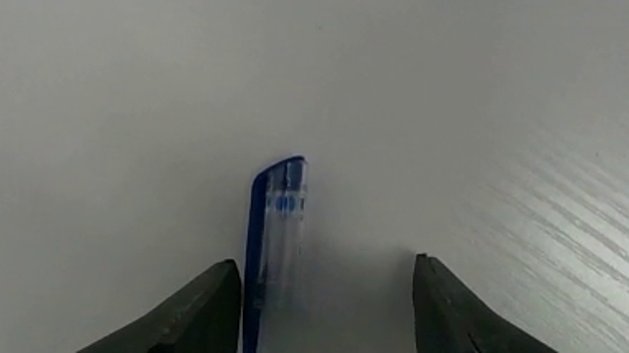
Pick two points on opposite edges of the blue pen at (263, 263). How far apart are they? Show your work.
Physical span ≈ 1.3 cm
Opposite edges: (244, 261), (298, 267)
Span in the image = √((298 − 244)² + (267 − 261)²) = 54 px
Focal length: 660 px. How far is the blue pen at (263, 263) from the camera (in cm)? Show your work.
Depth = focal length × physical span / span in the image = 660 × 1.3 / 54 = 15.9 cm
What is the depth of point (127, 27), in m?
0.162
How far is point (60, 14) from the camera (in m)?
0.164
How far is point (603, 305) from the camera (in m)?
0.145
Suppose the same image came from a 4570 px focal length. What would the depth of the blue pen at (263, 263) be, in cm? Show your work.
Depth = focal length × physical span / span in the image = 4570 × 1.3 / 54 = 110.0 cm
